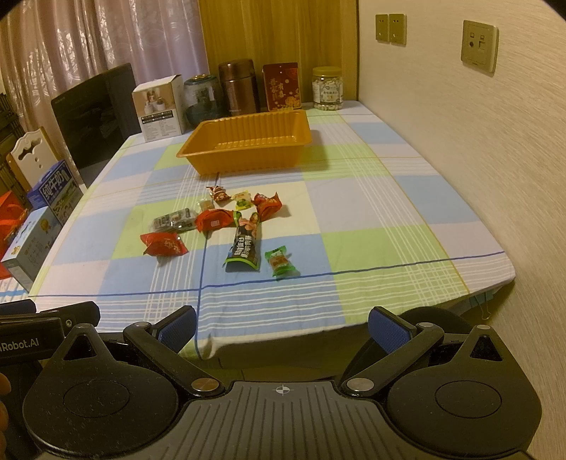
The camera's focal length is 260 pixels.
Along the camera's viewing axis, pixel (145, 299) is 32.2 cm out.
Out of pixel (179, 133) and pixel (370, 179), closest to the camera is pixel (370, 179).
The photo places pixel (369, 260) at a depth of 33.9 cm.
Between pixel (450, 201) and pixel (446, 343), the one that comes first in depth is pixel (446, 343).
